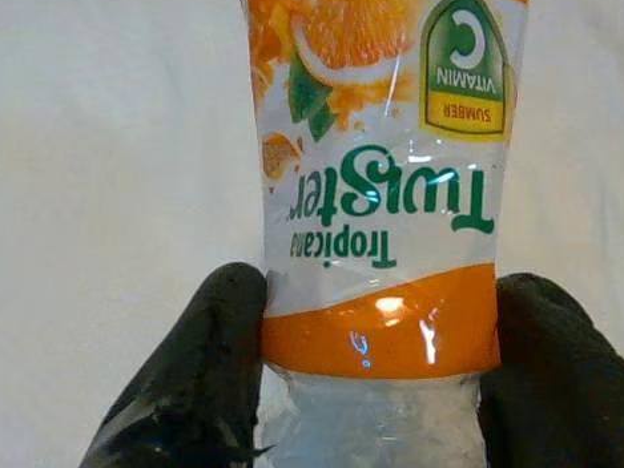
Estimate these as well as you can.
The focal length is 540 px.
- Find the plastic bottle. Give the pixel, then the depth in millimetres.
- column 379, row 243, 75 millimetres
